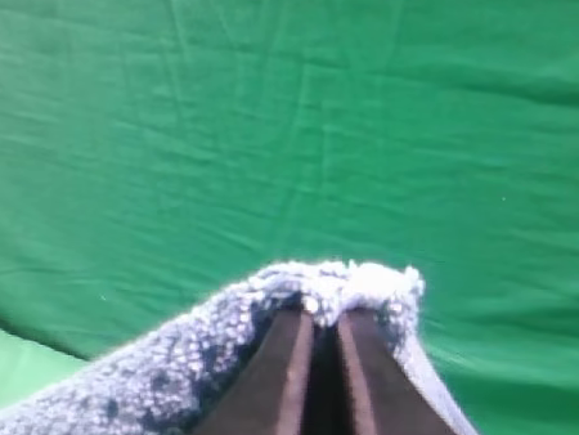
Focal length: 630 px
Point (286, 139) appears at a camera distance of 40 cm.
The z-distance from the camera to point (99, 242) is 54 cm.
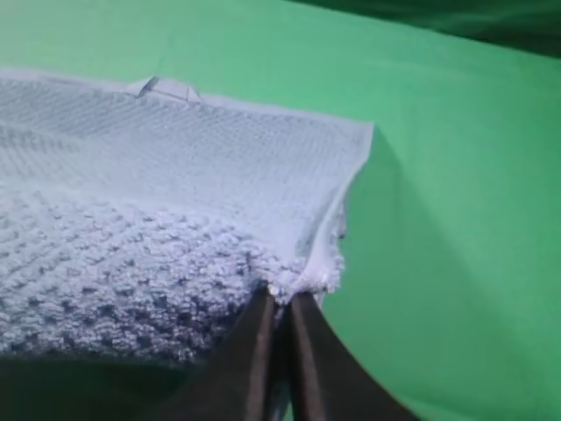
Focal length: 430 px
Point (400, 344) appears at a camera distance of 34 cm.
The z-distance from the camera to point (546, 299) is 35 cm.
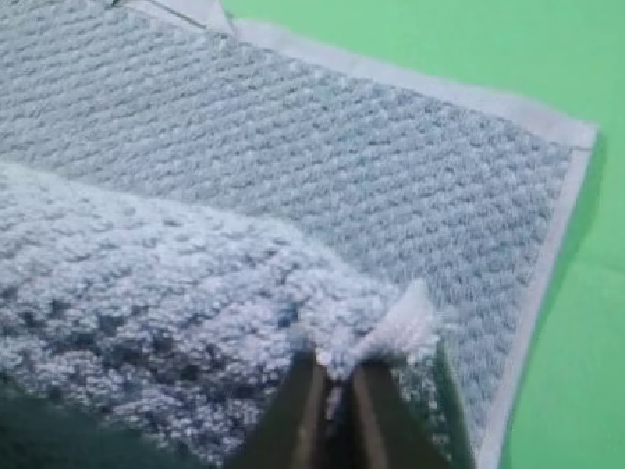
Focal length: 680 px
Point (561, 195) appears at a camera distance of 28 cm.
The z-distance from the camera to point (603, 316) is 27 cm.
